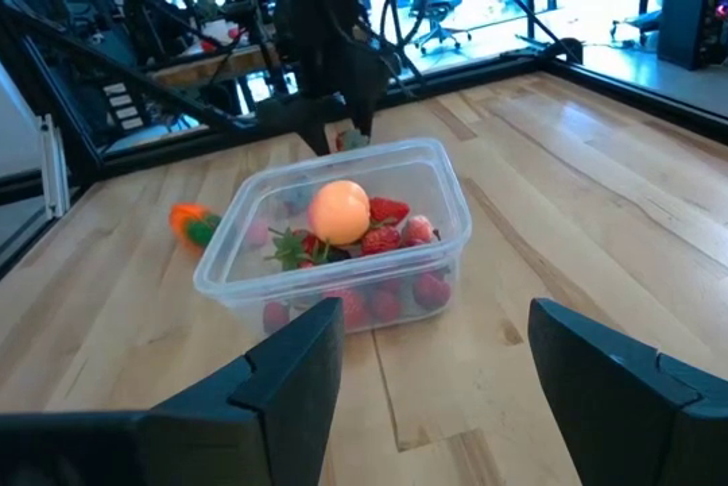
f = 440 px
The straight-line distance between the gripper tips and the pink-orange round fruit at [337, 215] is 20.0 cm.
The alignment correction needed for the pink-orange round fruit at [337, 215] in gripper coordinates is 5.8 cm left and 3.2 cm down.
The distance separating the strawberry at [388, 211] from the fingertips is 21.4 cm.
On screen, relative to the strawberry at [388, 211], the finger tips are lower.
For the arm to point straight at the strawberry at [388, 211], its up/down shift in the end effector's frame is 3.5 cm down.
